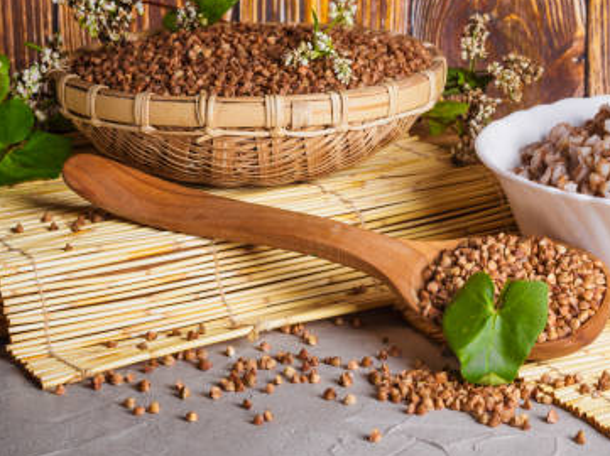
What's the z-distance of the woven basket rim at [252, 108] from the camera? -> Roughly 73.4 centimeters.
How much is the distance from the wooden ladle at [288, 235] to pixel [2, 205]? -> Roughly 14.4 centimeters.
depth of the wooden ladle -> Roughly 71.9 centimeters.
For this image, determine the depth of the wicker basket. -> Roughly 73.8 centimeters.
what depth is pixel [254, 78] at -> Roughly 75.4 centimeters.
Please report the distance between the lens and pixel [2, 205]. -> Roughly 76.7 centimeters.
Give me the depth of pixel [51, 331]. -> Roughly 69.3 centimeters.
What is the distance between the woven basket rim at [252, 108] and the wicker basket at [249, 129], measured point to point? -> Roughly 1.0 centimeters.
